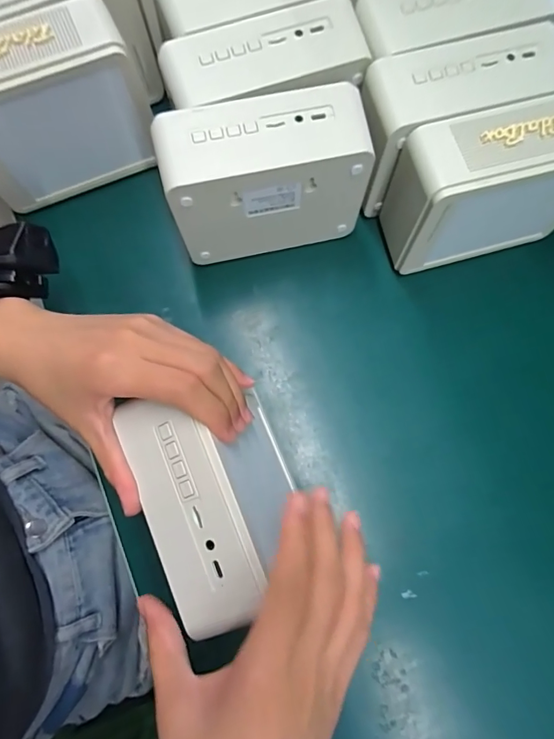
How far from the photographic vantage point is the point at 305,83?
0.294m

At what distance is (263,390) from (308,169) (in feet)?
0.537

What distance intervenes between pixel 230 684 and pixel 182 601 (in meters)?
0.054

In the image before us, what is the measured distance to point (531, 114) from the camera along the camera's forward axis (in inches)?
11.08

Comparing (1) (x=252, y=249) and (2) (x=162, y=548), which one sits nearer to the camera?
(2) (x=162, y=548)

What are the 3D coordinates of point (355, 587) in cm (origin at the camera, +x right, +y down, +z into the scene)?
(4.1, 11.4, 21.1)

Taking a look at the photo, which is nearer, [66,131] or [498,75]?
[498,75]

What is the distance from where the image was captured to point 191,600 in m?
0.218

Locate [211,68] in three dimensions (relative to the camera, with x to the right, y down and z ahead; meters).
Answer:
(-0.042, -0.196, 0.295)

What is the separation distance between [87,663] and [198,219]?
1.248 ft

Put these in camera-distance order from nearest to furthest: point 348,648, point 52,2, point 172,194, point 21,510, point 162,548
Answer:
point 348,648, point 162,548, point 172,194, point 52,2, point 21,510

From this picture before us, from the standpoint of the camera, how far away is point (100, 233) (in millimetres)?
384

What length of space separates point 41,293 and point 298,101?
0.214 meters

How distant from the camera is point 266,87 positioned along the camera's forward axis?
29.0 cm

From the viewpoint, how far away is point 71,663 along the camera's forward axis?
0.352 m

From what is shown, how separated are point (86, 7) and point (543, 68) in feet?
1.038

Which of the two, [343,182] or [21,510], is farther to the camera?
[21,510]

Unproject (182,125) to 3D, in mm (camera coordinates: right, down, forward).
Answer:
(-59, -153, 283)

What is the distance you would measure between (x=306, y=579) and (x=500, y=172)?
0.269 meters

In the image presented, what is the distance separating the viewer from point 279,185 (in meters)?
0.294

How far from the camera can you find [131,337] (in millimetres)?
232

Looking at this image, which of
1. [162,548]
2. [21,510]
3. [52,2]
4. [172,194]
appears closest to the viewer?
[162,548]

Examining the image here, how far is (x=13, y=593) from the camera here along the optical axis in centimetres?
29.9
